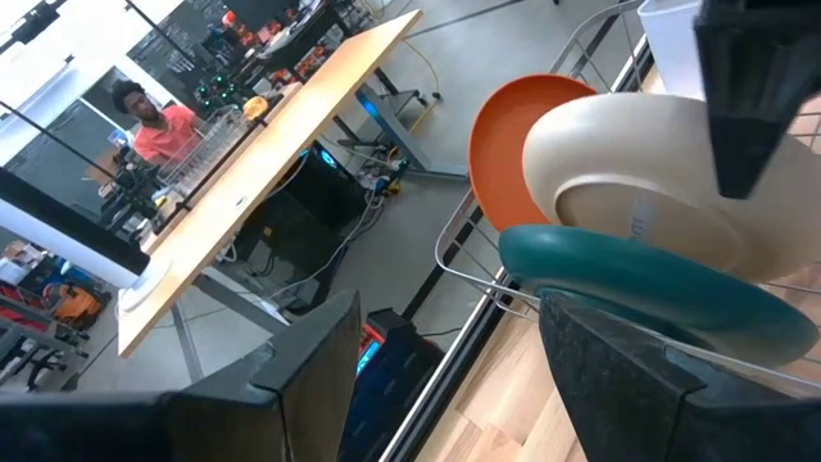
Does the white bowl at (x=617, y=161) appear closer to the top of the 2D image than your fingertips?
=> yes
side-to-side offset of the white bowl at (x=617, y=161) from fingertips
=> 9.9 cm to the right
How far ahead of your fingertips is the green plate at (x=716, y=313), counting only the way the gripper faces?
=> 8.5 cm
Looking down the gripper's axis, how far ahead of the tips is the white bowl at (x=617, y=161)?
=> 12.7 cm
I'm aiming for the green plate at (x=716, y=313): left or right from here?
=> right
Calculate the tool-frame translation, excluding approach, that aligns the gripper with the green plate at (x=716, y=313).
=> 14.2 cm to the right; 5.3 cm down
